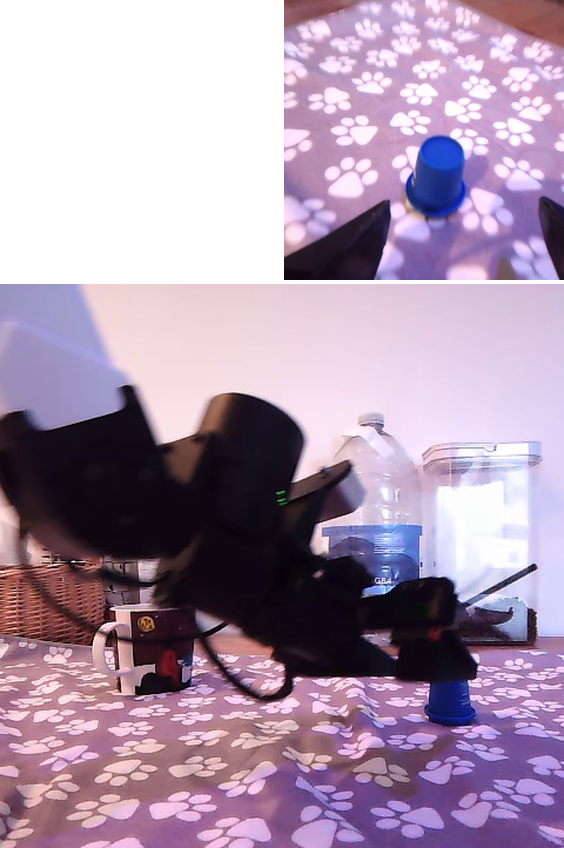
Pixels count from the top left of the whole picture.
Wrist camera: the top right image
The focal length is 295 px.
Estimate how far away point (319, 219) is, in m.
0.166
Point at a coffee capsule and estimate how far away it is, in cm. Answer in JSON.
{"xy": [435, 178], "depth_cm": 15.3}
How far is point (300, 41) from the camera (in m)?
0.302
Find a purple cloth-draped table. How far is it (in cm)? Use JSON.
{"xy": [319, 75], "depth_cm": 26.6}
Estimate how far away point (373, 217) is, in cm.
11.3
